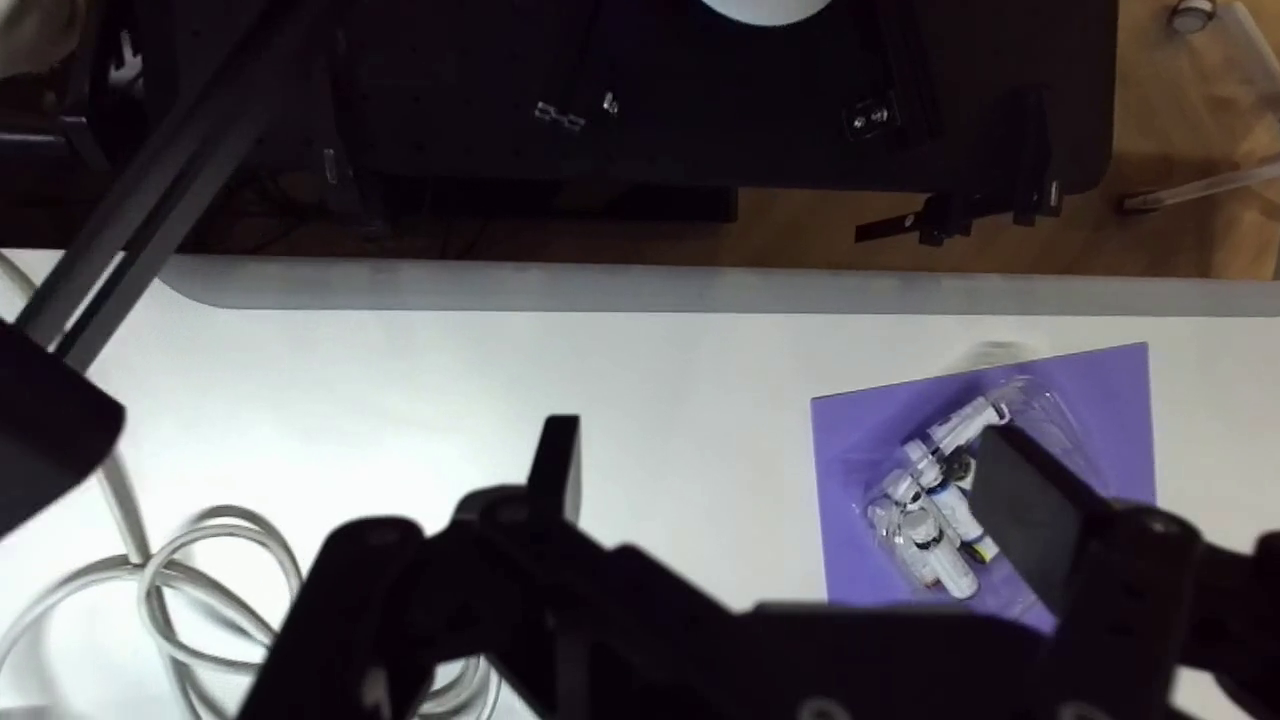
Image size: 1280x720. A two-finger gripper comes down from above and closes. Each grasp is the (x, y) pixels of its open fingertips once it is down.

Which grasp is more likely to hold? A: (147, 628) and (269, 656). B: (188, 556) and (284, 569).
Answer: A

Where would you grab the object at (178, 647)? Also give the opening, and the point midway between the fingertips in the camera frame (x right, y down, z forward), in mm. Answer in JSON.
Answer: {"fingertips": [[116, 589], [216, 600]], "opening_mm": 57, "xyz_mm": [-301, 146, 463]}

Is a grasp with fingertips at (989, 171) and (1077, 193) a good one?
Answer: Yes

